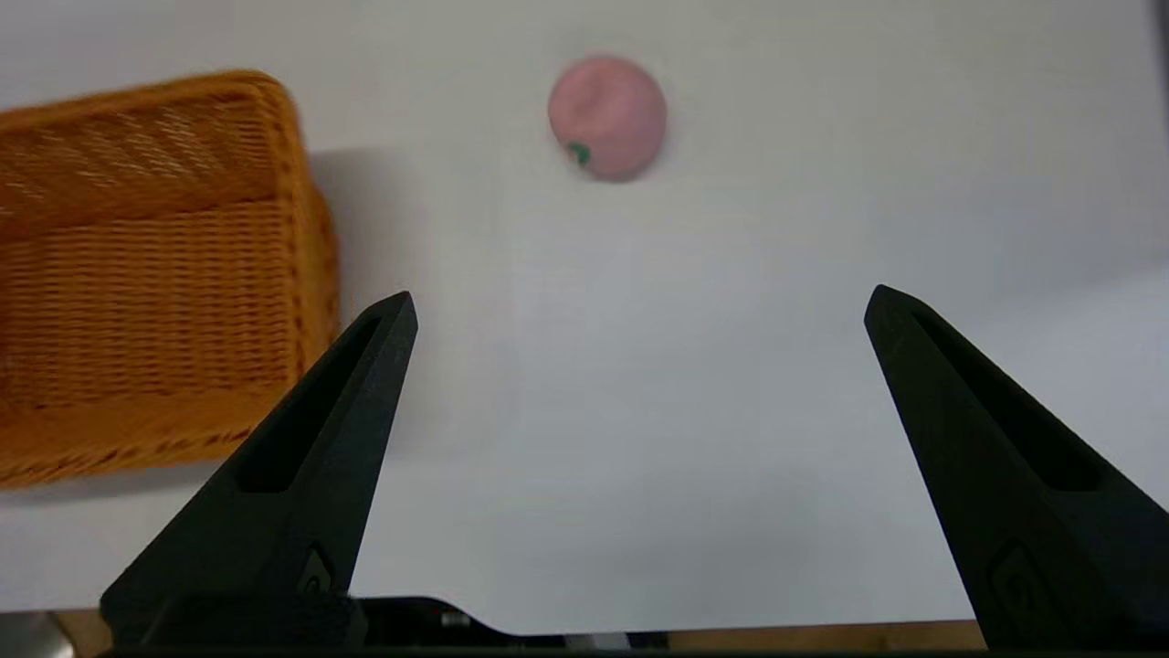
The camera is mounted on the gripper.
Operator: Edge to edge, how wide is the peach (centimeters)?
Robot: Probably around 7.3 centimetres.
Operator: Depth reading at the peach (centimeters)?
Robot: The camera is 32.8 centimetres from the peach.
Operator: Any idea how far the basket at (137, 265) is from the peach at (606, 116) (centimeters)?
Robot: Roughly 31.9 centimetres in a straight line.
